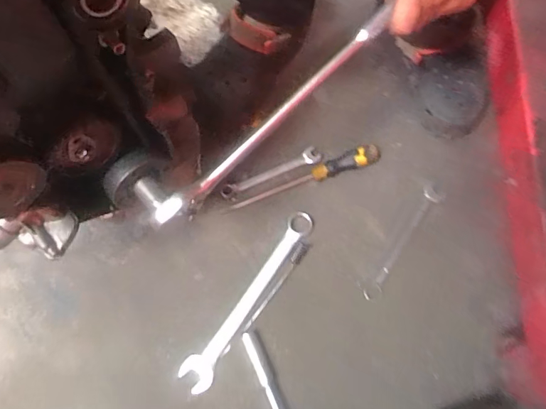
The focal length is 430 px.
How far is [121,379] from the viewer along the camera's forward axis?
23.72 inches

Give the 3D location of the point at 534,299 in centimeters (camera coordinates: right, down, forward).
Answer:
(28.9, 10.5, 47.3)

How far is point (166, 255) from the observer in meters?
0.647

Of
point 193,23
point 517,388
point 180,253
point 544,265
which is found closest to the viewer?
point 544,265

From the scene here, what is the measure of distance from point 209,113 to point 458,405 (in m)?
0.535

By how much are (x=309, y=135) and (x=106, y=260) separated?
362 millimetres

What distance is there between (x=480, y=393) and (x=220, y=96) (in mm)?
559

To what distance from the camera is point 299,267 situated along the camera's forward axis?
62.5cm

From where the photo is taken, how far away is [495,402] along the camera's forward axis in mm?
561

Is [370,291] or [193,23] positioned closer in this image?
[370,291]

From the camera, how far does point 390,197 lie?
657 mm

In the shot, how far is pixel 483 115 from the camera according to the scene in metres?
0.654

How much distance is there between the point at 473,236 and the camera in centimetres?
63.7

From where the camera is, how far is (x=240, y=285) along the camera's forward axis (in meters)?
0.628

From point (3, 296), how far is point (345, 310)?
0.495m

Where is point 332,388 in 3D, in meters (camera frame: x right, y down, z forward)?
(0.080, 0.250, 0.585)

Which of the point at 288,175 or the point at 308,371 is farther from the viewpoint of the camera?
the point at 288,175

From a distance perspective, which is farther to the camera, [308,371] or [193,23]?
[193,23]

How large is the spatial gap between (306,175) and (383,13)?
27.9 cm

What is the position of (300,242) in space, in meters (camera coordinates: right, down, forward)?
(0.040, 0.056, 0.633)

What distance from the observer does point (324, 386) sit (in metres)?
0.586

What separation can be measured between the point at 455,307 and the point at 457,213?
143mm

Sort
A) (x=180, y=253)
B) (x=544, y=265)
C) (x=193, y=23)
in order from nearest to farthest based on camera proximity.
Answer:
(x=544, y=265), (x=180, y=253), (x=193, y=23)
